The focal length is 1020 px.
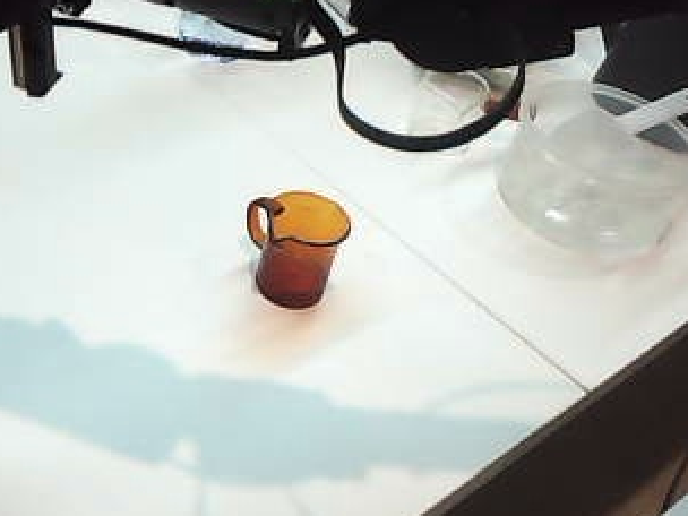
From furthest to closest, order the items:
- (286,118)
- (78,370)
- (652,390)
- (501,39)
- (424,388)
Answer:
(652,390)
(286,118)
(424,388)
(78,370)
(501,39)

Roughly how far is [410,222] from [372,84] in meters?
0.20

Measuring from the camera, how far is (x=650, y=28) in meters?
1.00

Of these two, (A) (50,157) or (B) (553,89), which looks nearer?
(A) (50,157)

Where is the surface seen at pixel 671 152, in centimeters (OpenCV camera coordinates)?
(28.1, -9.0, 90.9)

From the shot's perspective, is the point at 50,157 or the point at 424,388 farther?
the point at 50,157

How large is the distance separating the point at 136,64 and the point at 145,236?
0.23 metres

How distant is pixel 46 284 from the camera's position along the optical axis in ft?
2.21

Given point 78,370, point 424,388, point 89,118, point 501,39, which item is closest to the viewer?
point 501,39

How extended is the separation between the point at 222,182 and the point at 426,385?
9.44 inches

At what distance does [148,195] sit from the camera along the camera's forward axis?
0.77 meters

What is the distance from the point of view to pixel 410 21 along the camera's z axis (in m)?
0.37

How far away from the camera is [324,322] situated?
0.71m

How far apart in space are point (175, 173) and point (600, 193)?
338 millimetres

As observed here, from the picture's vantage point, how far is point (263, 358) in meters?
0.67

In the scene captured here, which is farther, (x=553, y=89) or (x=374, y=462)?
(x=553, y=89)

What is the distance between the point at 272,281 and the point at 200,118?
221 mm

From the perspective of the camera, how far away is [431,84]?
0.99 m

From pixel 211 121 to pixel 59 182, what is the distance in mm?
160

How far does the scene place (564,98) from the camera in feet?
3.12

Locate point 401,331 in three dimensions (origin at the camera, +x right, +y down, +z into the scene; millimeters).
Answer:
(41, 52, 726)

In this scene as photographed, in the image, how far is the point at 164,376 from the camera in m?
0.64

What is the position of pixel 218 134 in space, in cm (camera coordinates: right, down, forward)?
(-10.4, -10.2, 85.5)
